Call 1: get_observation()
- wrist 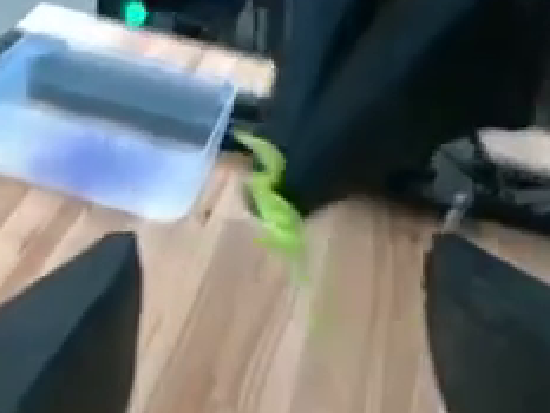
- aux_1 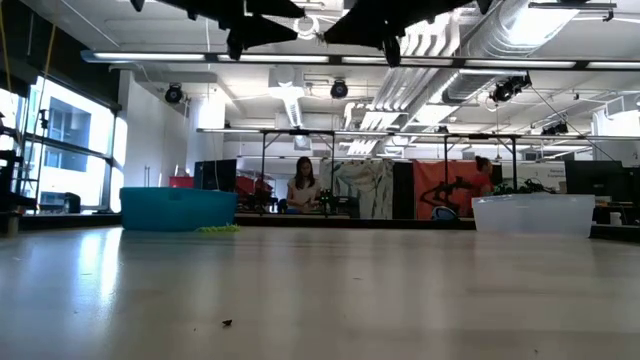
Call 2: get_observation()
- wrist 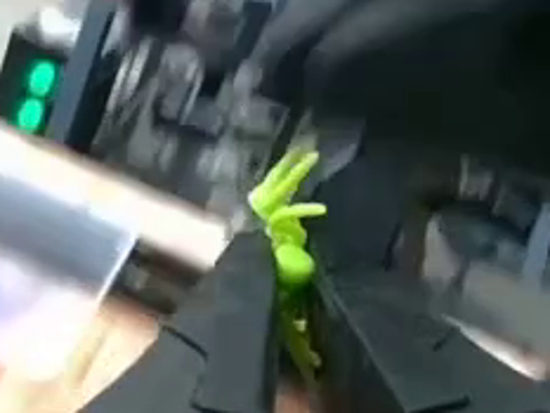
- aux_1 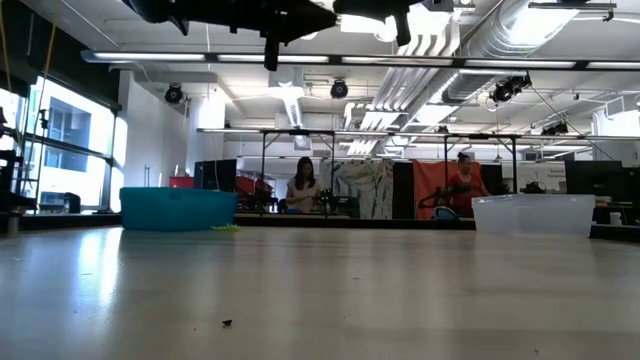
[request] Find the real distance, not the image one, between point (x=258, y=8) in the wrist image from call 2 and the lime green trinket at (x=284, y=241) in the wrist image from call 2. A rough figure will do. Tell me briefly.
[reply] Approximately 4 in.
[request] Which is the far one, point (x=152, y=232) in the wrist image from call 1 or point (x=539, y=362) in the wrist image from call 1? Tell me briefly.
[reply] That would be point (x=152, y=232) in the wrist image from call 1.
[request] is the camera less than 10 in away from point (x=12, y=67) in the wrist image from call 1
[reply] nope
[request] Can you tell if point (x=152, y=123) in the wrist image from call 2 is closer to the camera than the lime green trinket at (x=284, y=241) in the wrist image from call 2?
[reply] nope
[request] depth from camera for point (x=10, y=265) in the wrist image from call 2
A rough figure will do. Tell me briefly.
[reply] Somewhere near 23 in.
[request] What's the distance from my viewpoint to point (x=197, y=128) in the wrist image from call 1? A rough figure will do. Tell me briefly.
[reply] The camera is 25 in from point (x=197, y=128) in the wrist image from call 1.
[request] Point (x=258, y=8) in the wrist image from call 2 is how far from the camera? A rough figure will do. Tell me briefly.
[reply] I'd estimate 8 in.
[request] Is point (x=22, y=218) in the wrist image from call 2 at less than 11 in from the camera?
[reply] nope
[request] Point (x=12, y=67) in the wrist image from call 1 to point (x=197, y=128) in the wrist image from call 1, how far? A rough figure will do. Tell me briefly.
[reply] Looks like 6 in.
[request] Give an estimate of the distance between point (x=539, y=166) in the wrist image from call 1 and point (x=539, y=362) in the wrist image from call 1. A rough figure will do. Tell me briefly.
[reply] About 27 in.
